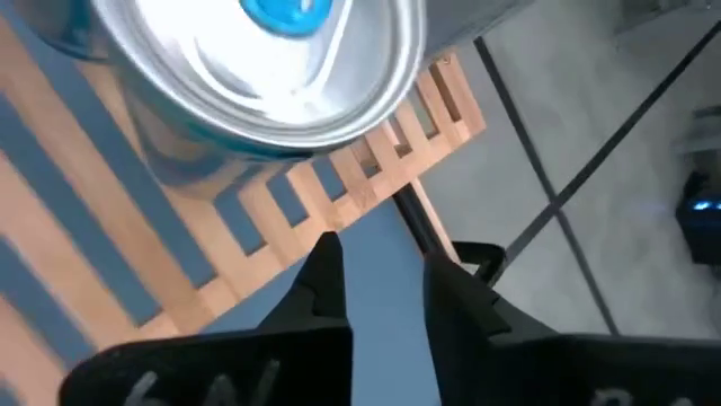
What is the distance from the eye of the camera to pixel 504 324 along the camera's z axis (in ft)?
0.230

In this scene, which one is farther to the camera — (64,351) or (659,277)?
(659,277)

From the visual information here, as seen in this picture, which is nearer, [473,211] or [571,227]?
[473,211]

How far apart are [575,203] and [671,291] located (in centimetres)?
104.9

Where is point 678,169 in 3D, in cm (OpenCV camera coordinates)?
(201.7, -22.2, 231.8)

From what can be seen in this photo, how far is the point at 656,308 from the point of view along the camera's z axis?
2042 mm

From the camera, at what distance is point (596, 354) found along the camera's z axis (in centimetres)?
3.9

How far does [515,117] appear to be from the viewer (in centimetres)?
161.8

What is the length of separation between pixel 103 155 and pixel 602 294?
2136 mm

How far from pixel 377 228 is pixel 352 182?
0.623 ft

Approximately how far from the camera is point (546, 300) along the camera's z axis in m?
1.587

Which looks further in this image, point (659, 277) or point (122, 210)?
point (659, 277)

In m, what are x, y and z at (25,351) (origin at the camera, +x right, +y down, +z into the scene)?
(-0.128, 0.055, 0.135)

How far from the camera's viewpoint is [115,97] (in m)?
0.155

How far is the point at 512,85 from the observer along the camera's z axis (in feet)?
5.352

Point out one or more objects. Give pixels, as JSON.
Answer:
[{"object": "can", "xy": [265, 68]}]

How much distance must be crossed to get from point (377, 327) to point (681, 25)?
3354 mm

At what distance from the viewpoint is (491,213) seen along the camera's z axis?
1.491m
